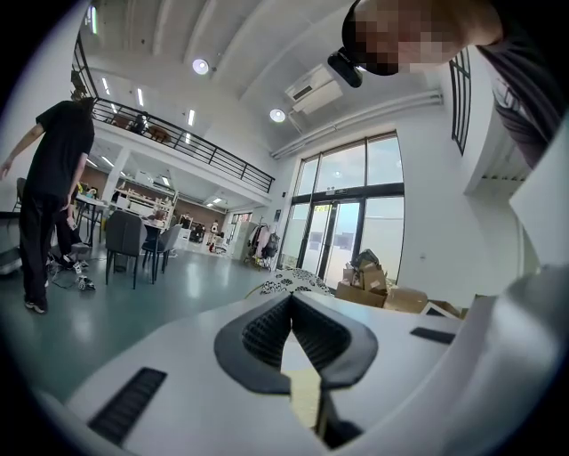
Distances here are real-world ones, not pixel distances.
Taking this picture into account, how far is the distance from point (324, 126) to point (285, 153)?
6.336ft

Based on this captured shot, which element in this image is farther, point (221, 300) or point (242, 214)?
point (242, 214)

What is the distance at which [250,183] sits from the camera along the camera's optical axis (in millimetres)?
5024

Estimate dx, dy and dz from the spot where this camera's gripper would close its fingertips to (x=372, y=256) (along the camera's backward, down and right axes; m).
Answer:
(-1.921, 0.463, 1.472)

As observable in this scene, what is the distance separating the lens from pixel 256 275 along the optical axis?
330.3 cm

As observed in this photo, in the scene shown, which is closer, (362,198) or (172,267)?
(172,267)

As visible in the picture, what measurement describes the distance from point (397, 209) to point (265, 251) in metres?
3.502

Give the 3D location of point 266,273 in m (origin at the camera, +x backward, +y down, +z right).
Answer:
(-3.713, 1.357, -0.572)

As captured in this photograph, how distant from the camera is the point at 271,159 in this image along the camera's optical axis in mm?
5531

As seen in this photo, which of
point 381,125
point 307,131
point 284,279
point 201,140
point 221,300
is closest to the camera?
point 284,279

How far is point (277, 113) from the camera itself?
3.534 m

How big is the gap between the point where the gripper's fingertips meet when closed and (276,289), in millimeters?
616

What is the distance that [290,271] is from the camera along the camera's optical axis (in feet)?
2.387

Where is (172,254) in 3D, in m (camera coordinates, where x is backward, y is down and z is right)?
(-2.697, 0.682, -2.822)

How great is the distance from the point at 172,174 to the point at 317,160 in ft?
17.748

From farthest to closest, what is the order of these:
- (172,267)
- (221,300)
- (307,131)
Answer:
(307,131) → (172,267) → (221,300)

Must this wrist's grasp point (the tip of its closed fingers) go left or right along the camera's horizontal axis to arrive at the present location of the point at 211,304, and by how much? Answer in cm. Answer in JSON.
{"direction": "left", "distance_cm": 93.1}

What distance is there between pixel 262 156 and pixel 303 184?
2.242 m

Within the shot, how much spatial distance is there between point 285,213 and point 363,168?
2.799 metres

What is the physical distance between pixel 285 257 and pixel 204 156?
4.341m

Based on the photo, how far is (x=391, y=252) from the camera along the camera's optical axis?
2315 mm

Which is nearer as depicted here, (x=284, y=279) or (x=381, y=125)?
(x=284, y=279)

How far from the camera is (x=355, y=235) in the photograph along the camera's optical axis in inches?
117.40

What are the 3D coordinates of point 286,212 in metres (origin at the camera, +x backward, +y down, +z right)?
(-4.694, -0.505, 0.019)

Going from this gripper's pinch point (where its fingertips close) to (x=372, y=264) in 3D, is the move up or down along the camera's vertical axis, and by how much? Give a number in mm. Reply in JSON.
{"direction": "down", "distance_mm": 552}

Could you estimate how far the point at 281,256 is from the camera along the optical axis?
14.916 feet

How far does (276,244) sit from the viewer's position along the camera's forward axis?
3.866m
